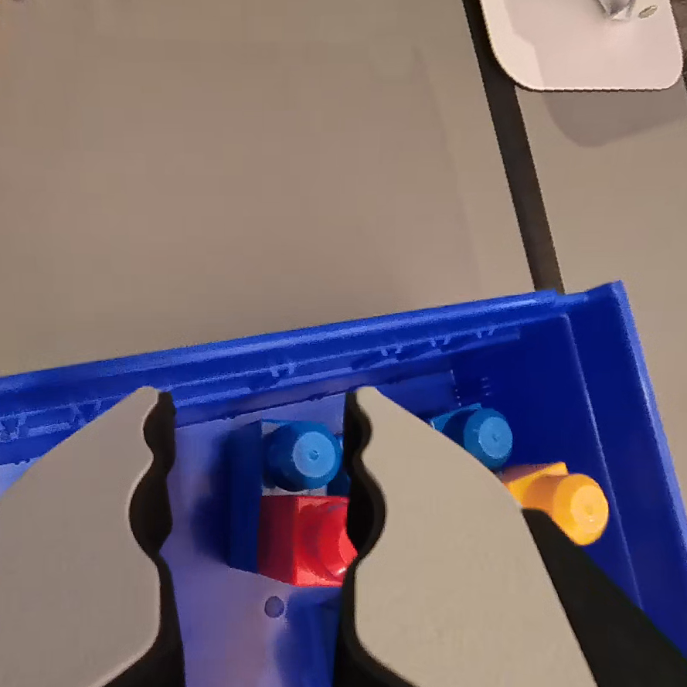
Prompt: Work out how far pixel (282, 445) is from the camera's viewpoint. Give it in millimetres.
Response: 238 mm

Prompt: pixel (153, 358) vs pixel (624, 257), which is further away
Response: pixel (624, 257)

Prompt: depth check: pixel (595, 104) beyond pixel (494, 348)? True or false?
Response: true

